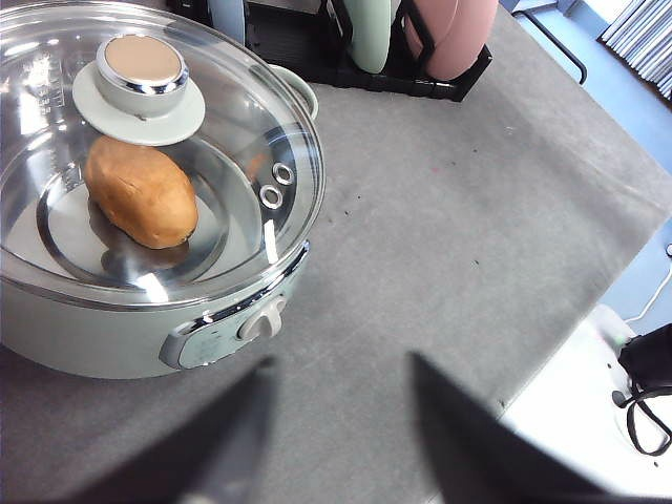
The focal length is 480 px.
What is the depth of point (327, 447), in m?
0.39
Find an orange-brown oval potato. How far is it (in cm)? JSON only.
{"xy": [137, 184], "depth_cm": 32.5}
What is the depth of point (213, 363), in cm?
38.6
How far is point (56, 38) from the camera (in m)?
0.32
